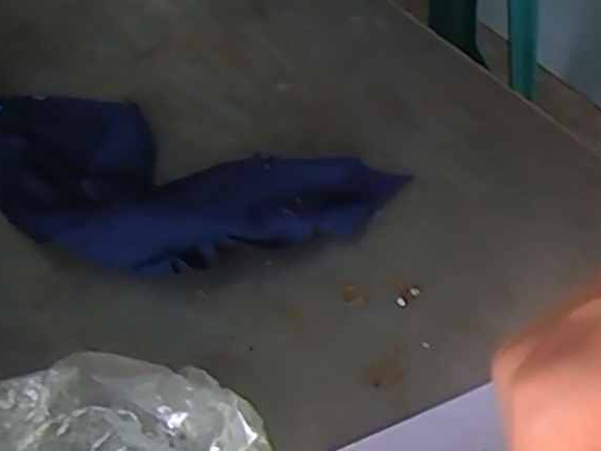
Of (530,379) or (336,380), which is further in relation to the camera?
(336,380)

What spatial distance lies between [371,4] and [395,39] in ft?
0.119

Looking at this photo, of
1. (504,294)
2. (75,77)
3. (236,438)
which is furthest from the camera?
(75,77)

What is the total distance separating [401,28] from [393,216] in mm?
150

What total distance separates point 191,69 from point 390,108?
0.122 meters

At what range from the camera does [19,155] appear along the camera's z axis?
0.402m

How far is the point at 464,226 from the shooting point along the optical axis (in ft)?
1.179

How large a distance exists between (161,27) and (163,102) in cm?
7.3

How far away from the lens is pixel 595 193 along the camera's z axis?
362mm

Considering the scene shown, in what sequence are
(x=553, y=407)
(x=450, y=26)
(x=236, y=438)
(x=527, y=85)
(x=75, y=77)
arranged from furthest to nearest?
1. (x=450, y=26)
2. (x=527, y=85)
3. (x=75, y=77)
4. (x=236, y=438)
5. (x=553, y=407)

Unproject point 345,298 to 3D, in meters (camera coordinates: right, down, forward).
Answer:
(0.020, 0.032, 0.341)

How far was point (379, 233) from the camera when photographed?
363mm

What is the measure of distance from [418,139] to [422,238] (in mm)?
62

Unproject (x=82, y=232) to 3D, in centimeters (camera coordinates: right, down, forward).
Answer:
(-9.9, 0.3, 35.1)

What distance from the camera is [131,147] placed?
40.0 cm

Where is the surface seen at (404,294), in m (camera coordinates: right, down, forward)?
(0.045, 0.030, 0.338)

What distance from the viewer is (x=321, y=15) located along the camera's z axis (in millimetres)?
476

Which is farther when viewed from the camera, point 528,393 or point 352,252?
point 352,252

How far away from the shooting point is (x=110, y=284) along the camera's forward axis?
0.352 metres

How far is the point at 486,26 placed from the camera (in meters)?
1.244

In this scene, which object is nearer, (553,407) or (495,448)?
(553,407)

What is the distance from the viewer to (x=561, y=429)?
17.2cm

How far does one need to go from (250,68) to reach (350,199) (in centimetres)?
12.7
